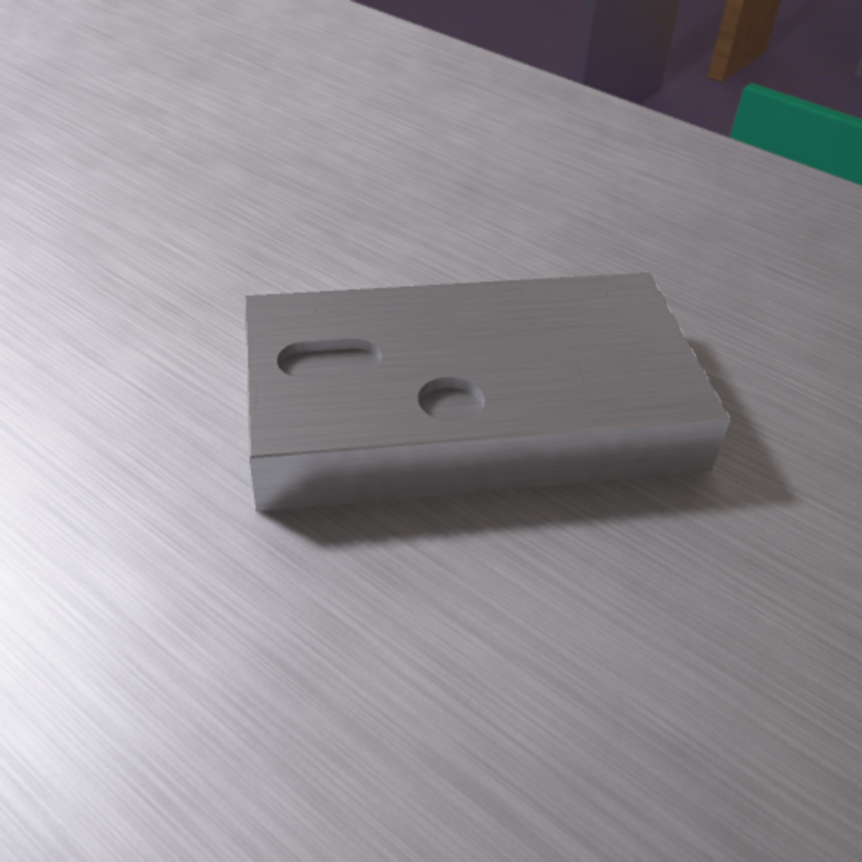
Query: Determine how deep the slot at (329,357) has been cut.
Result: About 0.004 metres
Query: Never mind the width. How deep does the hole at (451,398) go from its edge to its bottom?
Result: About 0.004 metres
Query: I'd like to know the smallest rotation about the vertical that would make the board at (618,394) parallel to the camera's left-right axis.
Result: About 9 degrees
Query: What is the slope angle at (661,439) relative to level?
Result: About 90 degrees
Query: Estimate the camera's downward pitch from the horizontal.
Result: About 44 degrees
